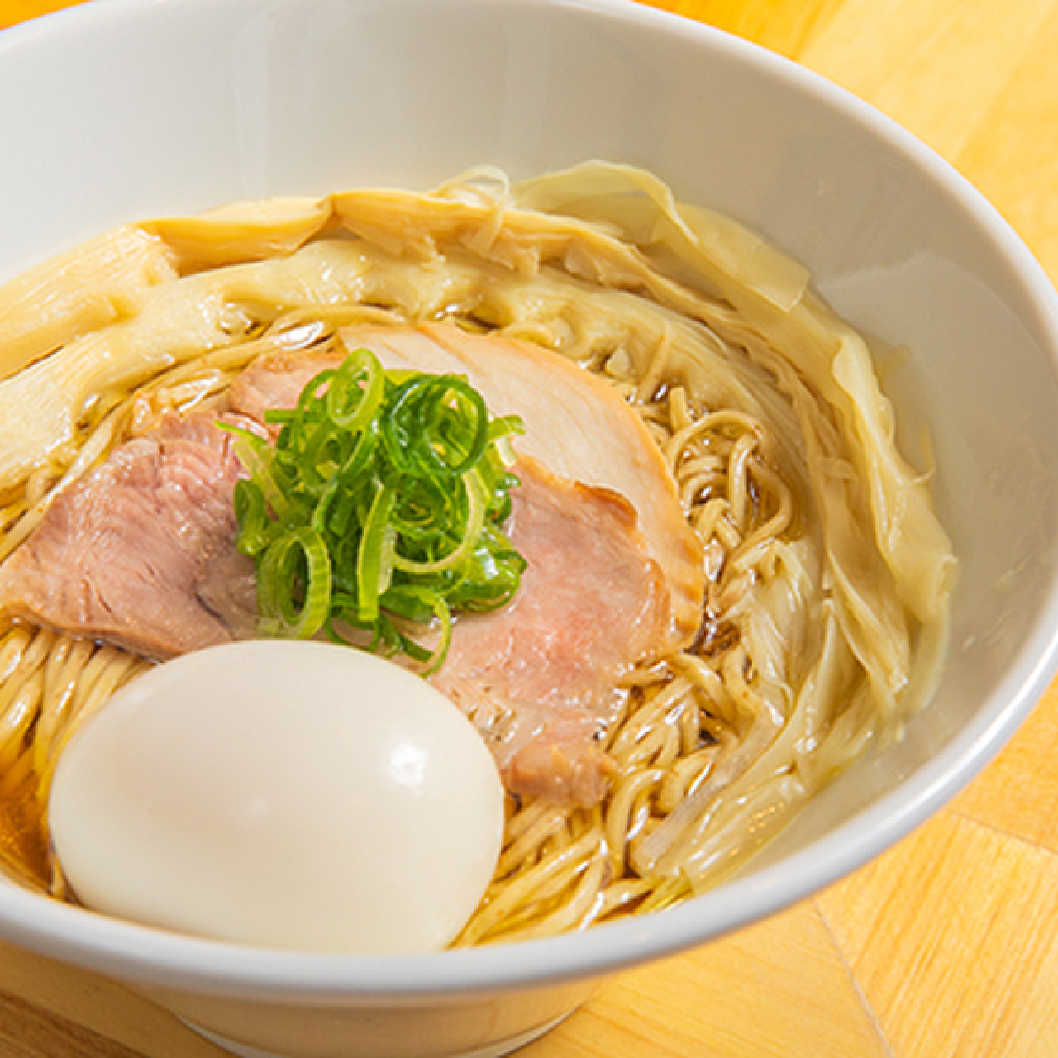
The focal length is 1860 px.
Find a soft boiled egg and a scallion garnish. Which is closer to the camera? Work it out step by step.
Soft boiled egg: at (280, 802), depth: about 21.1 cm
Scallion garnish: at (379, 508), depth: about 24.3 cm
Comparison: 21.1 < 24.3
Closer: soft boiled egg
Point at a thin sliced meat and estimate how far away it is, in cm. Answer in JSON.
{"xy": [566, 437], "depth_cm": 28.2}
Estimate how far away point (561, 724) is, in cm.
24.7
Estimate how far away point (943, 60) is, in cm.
36.2
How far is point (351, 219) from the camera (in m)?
0.30
